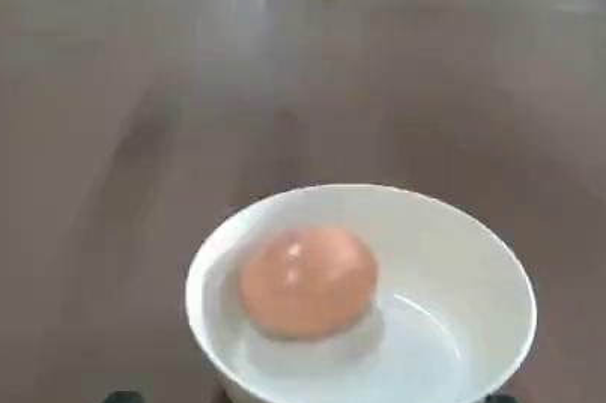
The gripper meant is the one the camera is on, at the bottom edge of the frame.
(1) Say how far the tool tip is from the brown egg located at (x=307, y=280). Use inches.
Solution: About 3 inches
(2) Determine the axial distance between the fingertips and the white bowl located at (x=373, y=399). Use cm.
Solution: About 5 centimetres
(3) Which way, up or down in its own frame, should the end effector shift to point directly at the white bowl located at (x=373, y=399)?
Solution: Down
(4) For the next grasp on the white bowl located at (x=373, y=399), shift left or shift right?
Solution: Right
